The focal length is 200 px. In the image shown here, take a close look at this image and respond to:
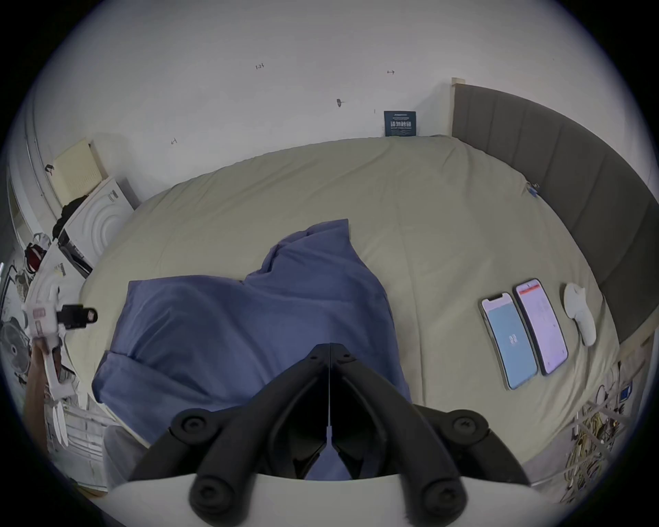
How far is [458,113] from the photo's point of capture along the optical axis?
56.6 centimetres

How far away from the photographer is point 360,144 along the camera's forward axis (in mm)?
668

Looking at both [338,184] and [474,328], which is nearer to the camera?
[474,328]

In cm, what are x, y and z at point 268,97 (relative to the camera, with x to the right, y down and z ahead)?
(-29.5, -79.6, 67.6)

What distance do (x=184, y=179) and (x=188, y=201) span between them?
1.799 ft

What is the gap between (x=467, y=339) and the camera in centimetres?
20.6

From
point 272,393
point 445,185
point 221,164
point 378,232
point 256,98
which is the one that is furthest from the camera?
point 221,164

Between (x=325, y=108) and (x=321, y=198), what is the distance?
2.247 feet

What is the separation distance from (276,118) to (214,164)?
17.33 inches

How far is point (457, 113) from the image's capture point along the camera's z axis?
575 mm

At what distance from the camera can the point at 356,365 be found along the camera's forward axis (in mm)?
82

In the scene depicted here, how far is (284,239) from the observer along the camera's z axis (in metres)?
0.352

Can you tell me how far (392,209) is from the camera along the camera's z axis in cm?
37.6

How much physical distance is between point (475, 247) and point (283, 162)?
65.5cm

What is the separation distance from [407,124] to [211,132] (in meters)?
1.041

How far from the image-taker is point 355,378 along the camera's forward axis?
0.236 feet

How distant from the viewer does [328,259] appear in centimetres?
28.8

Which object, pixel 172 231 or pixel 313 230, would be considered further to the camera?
pixel 172 231

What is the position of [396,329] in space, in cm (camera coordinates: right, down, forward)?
(8.7, 8.5, 23.3)

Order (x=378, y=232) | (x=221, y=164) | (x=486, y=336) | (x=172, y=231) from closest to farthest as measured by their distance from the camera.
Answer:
(x=486, y=336), (x=378, y=232), (x=172, y=231), (x=221, y=164)

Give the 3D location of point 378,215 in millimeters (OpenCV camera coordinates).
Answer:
(96, -95, 369)

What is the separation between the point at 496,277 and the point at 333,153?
628 millimetres
